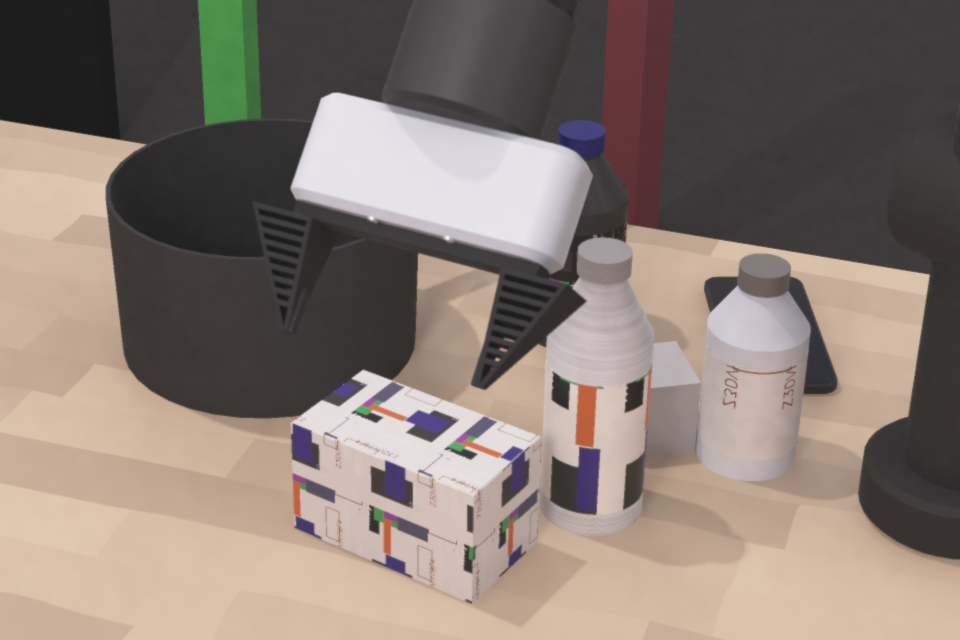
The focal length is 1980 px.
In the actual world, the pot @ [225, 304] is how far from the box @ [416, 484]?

20.1 centimetres

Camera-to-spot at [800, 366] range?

116.4 centimetres

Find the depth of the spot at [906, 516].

112.5 centimetres

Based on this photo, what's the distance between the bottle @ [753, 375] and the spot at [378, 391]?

21.8 centimetres

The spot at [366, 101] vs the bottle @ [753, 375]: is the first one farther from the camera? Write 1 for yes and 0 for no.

0

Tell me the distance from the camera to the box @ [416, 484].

106.9 centimetres

